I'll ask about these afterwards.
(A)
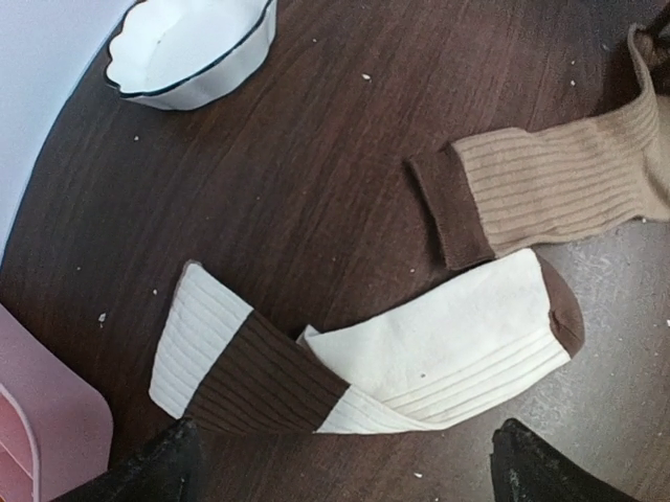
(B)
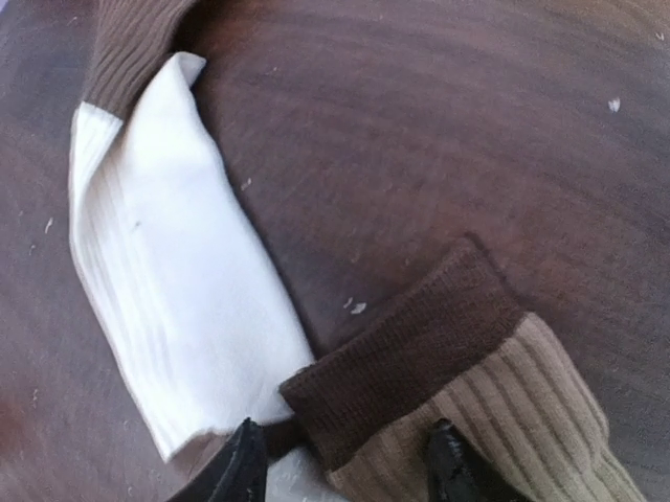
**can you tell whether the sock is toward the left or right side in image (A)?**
right

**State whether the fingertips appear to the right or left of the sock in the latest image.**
left

